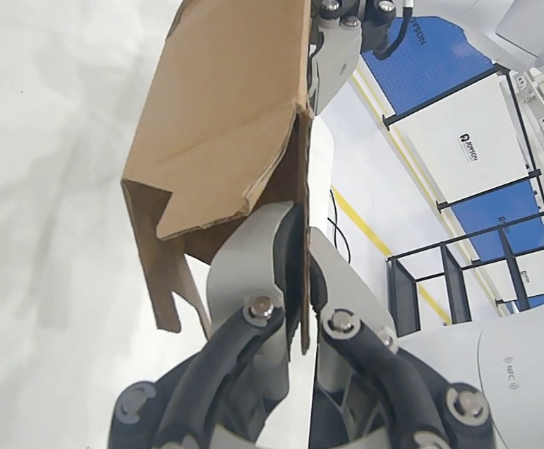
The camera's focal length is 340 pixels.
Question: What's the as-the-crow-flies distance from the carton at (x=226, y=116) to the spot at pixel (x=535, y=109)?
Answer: I'd say 4.866 m.

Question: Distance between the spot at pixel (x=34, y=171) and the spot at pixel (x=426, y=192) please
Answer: Close to 3.911 m.

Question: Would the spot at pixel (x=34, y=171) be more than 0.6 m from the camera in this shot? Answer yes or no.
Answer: No.

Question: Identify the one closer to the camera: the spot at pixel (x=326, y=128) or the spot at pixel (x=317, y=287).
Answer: The spot at pixel (x=317, y=287) is closer to the camera.

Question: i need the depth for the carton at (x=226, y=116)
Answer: Roughly 0.116 m from the viewpoint.

